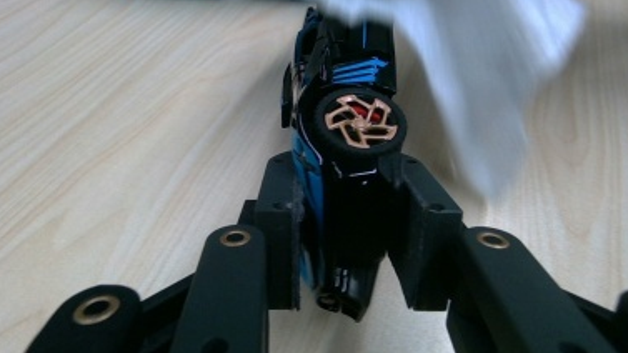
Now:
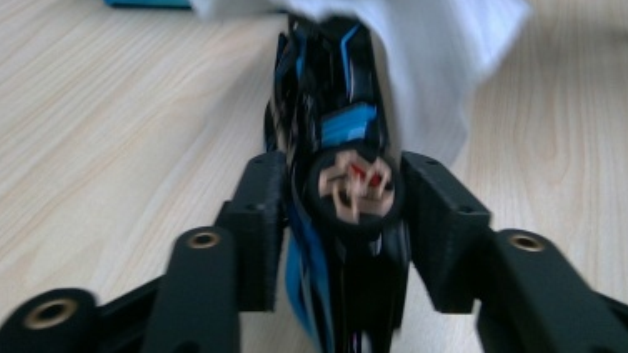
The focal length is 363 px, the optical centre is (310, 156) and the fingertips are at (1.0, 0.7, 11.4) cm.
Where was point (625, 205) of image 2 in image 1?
out of view
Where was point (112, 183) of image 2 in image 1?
[137, 155]
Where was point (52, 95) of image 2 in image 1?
[78, 73]
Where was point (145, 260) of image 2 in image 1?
[170, 227]
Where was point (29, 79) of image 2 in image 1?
[55, 57]
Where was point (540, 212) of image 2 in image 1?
[562, 192]
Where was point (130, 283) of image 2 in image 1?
[156, 249]
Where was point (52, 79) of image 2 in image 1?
[78, 57]
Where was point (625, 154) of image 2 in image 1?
out of view
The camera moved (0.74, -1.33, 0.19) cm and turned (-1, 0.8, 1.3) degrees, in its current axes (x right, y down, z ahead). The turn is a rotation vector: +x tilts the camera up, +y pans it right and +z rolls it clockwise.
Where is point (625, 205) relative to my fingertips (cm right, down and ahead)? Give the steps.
In image 1: out of view, so can't triangulate
Estimated depth ≈ 15.1 cm
Right of the camera ≈ 13.3 cm
Down from the camera ≈ 2.1 cm
From the fingertips = (right, down, depth) − fingertips = (13.3, 2.1, 15.1) − (1.0, 0.7, 11.4) = (12.3, 1.4, 3.7) cm
Between the fingers? no
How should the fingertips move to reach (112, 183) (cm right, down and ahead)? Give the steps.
In image 1: (137, 155)
Lens distortion: small
Corrected for the turn = (137, 155) rotated by (1, -0.8, -1.3) degrees = (131, 153)
Parallax in y = 153 − 183 = -30 px
Pixels from centre = 153 − 156 = -3 px
Depth = (focal length × move down − pixels from centre × move ahead) ÷ parallax = (363 × (-1.33) − (-3) × 0.19) ÷ (-30) = (-482.79 − (-0.57)) ÷ (-30) = -482.22 ÷ (-30) = 16.1 cm
Right of the camera = (x − centre x) × depth ÷ focal length = (112 − 310) × 16.1 ÷ 363 = -8.8 cm
Down from the camera = (y − centre y) × depth ÷ focal length = (183 − 156) × 16.1 ÷ 363 = 1.2 cm
From the fingertips = (right, down, depth) − fingertips = (-8.8, 1.2, 16.1) − (1.0, 0.7, 11.4) = (-9.8, 0.5, 4.7) cm
Between the fingers? no
